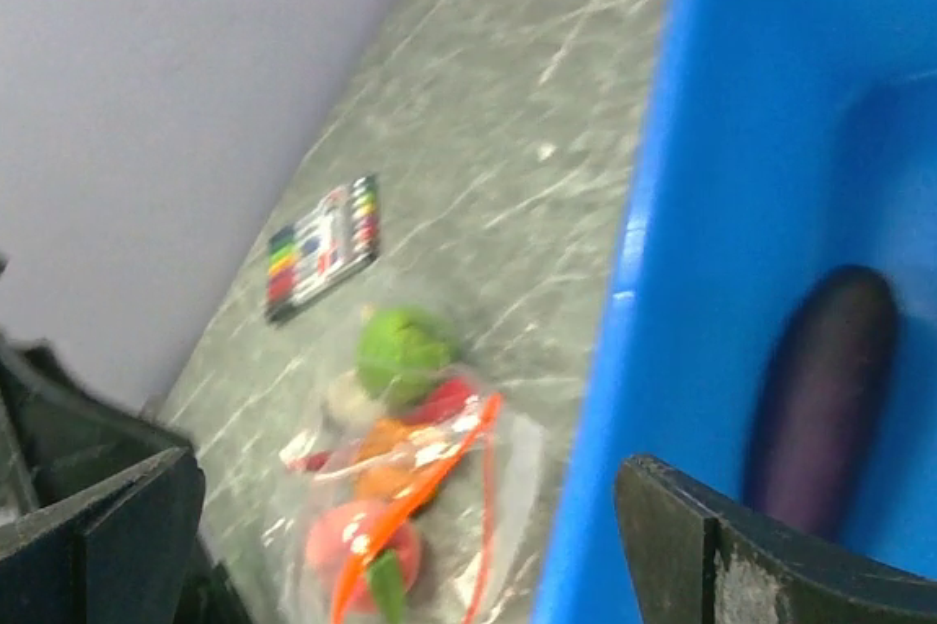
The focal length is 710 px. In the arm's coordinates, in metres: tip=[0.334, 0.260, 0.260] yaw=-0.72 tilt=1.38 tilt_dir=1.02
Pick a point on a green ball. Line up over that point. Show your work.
Green ball: at (404, 354)
Spot straight below the gripper: (782, 599)
Error right in the image ≈ -0.186 m
Error up in the image ≈ 0.165 m
Image right, in the arm's axes = (cos(yaw), sin(yaw)) = (cos(-0.72), sin(-0.72)) = (0.752, -0.659)
Image up, in the arm's axes = (-sin(yaw), cos(yaw)) = (0.659, 0.752)
Move = error right * image right + error up * image up = -0.186 * (0.752, -0.659) + 0.165 * (0.659, 0.752) = (-0.031, 0.247) m
Target = tip + move = (0.334, 0.260) + (-0.031, 0.247) = (0.303, 0.507) m
Length of the move = sqrt((-0.031)^2 + 0.247^2) = 0.249 m
Already lined up (within 0.02 m)? 0.249 >= 0.02, so no
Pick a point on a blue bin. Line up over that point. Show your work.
Blue bin: at (880, 127)
Spot straight below the gripper: (782, 599)
Error right in the image ≈ 0.093 m
Error up in the image ≈ 0.214 m
Image right, in the arm's axes = (cos(yaw), sin(yaw)) = (cos(-0.72), sin(-0.72)) = (0.752, -0.659)
Image up, in the arm's axes = (-sin(yaw), cos(yaw)) = (0.659, 0.752)
Move = error right * image right + error up * image up = 0.093 * (0.752, -0.659) + 0.214 * (0.659, 0.752) = (0.211, 0.100) m
Target = tip + move = (0.334, 0.260) + (0.211, 0.100) = (0.545, 0.360) m
Length of the move = sqrt(0.211^2 + 0.100^2) = 0.233 m
Already lined up (within 0.02 m)? 0.233 >= 0.02, so no
